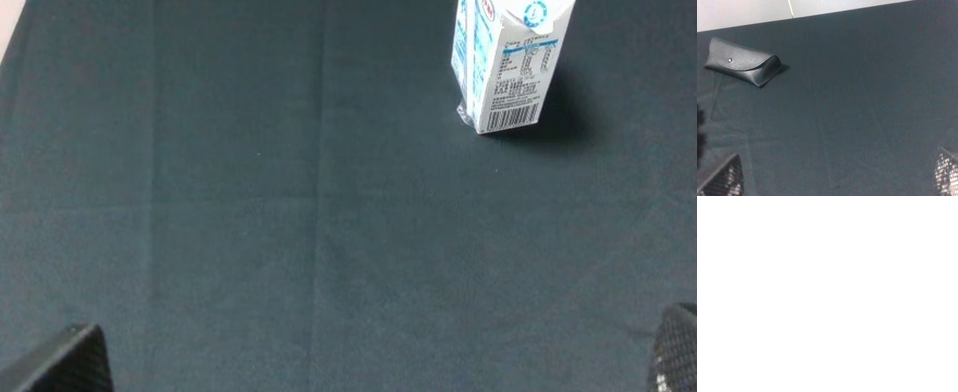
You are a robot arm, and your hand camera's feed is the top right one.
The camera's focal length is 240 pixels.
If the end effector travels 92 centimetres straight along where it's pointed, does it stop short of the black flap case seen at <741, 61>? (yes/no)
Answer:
No.
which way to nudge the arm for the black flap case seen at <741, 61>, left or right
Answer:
The answer is left.
